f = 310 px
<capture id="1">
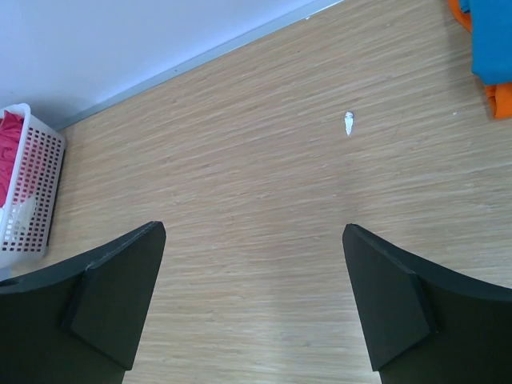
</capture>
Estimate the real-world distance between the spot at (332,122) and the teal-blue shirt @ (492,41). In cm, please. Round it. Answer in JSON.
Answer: {"value_cm": 18}
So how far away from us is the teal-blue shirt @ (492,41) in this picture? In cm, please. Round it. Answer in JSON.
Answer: {"value_cm": 28}
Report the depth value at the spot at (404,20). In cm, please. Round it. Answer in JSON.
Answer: {"value_cm": 39}
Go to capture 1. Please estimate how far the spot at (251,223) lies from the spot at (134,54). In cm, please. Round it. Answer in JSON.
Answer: {"value_cm": 39}
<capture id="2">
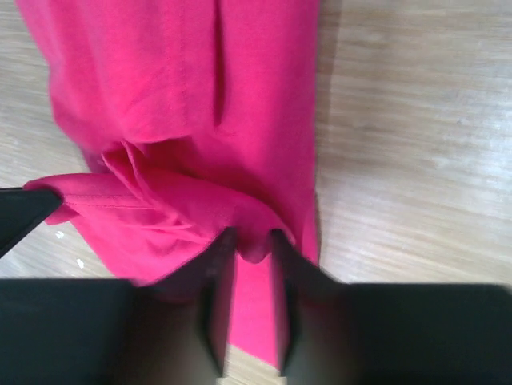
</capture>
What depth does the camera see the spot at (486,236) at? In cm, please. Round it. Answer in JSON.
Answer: {"value_cm": 14}
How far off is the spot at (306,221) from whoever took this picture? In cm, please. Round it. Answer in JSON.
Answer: {"value_cm": 17}
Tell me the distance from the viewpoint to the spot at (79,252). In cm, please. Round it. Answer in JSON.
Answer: {"value_cm": 35}
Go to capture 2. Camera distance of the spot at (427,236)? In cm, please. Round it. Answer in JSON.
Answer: {"value_cm": 15}
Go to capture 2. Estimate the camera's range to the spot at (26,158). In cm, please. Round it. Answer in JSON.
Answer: {"value_cm": 29}
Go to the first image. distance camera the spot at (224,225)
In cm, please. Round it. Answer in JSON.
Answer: {"value_cm": 46}
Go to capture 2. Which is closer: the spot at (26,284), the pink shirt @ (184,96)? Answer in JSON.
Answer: {"value": "spot at (26,284)"}
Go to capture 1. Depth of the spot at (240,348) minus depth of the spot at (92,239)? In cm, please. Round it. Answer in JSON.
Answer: {"value_cm": -19}
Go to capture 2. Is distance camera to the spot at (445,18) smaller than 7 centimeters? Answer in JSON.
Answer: {"value": false}
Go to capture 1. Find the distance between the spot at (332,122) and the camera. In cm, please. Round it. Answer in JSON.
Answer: {"value_cm": 41}
